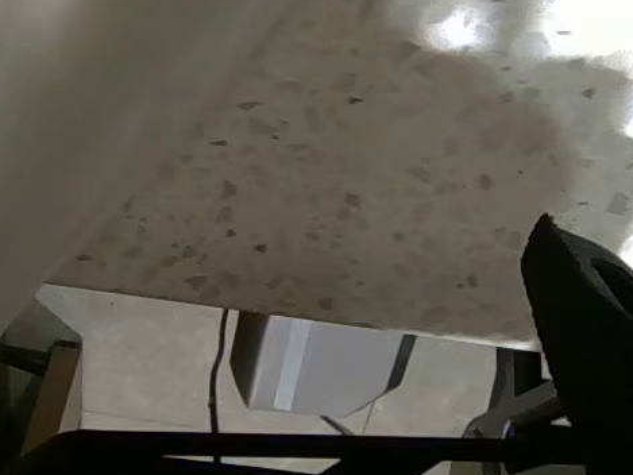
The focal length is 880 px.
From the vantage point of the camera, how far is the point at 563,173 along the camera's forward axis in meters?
0.14

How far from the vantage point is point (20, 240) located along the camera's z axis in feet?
0.46

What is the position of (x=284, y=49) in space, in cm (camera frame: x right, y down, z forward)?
(-0.5, -2.7, 13.1)

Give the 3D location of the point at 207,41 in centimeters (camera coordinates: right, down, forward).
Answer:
(-1.6, -2.8, 12.7)

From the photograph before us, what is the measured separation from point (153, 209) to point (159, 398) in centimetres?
127.1

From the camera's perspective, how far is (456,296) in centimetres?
15.9

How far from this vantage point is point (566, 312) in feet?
0.43

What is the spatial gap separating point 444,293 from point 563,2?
5.2cm

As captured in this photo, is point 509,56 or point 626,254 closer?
point 509,56

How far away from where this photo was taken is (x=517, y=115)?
0.14m

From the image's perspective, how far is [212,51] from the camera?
12.9cm

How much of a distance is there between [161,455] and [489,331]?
17.4 centimetres

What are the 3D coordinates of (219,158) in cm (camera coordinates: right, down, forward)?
(-1.6, -1.3, 14.1)

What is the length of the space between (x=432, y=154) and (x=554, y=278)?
0.03 metres

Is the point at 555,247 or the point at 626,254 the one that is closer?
the point at 555,247

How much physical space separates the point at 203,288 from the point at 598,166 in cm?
6.6

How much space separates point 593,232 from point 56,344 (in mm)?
1242

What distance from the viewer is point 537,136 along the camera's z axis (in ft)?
0.46

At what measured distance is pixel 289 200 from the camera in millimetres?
146

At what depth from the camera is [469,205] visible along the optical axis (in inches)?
5.82
